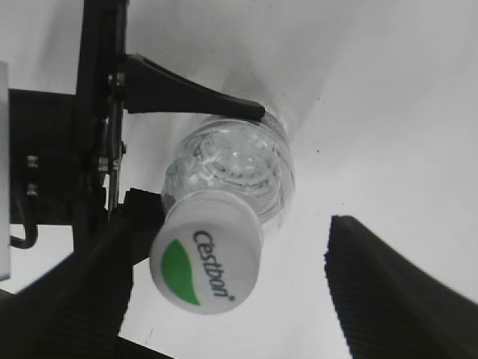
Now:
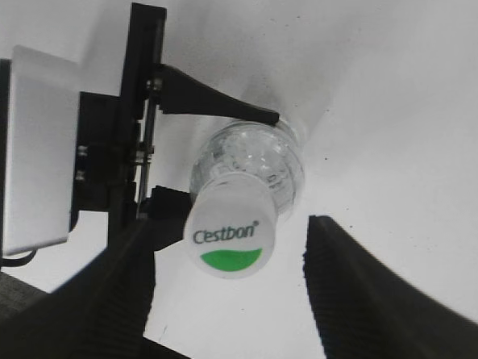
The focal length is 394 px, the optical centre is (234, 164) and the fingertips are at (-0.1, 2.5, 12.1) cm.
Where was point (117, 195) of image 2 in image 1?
[80, 207]
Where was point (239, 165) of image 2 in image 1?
[220, 166]
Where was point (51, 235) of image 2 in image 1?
out of view
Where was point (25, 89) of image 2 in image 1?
out of view
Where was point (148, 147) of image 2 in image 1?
[114, 151]
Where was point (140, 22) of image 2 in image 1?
[96, 8]
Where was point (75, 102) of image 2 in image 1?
[3, 109]
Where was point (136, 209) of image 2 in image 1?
[107, 217]
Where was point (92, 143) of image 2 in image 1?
[43, 151]
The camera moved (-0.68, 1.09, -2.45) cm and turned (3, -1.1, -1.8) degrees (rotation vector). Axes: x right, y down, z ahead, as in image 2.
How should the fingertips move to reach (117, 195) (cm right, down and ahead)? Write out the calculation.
In image 1: (80, 207)
Lens distortion: small
Corrected for the turn = (80, 207) rotated by (-3, 1.1, 1.8) degrees = (86, 223)
Shift in x = 86 - 117 = -31 px
Pixels from centre = 86 - 234 = -148 px
Depth = (focal length · move right - pixels from centre · move ahead) / shift = (394 · (-0.68) - (-148) · (-2.45)) / (-31) = (-267.92 - 362.6) / (-31) = -630.52 / (-31) = 20.3 cm
Right of the camera = (x - centre x) · depth / focal length = (117 - 234) · 20.3 / 394 = -6.0 cm
Down from the camera = (y - centre y) · depth / focal length = (195 - 164) · 20.3 / 394 = 1.6 cm
Offset = (right, down, depth) - fingertips = (-6.0, 1.6, 20.3) - (-0.1, 2.5, 12.1) = (-5.9, -0.9, 8.2) cm
Between the fingers? no
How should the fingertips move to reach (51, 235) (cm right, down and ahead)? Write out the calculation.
In image 1: out of view, so can't triangulate
Depth ≈ 14.5 cm
Right of the camera = (x - centre x) · depth / focal length = (51 - 234) · 14.5 / 394 = -6.7 cm
Down from the camera = (y - centre y) · depth / focal length = (235 - 164) · 14.5 / 394 = 2.6 cm
Offset = (right, down, depth) - fingertips = (-6.7, 2.6, 14.5) - (-0.1, 2.5, 12.1) = (-6.6, 0.1, 2.4) cm
Between the fingers? no
